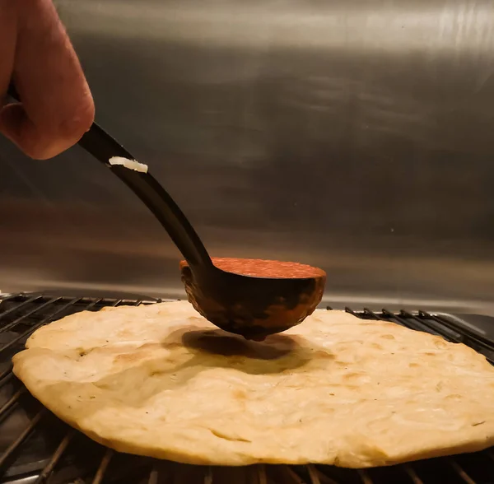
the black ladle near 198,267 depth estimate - 0.429 m
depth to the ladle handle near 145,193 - 0.399 m
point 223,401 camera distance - 0.367 m
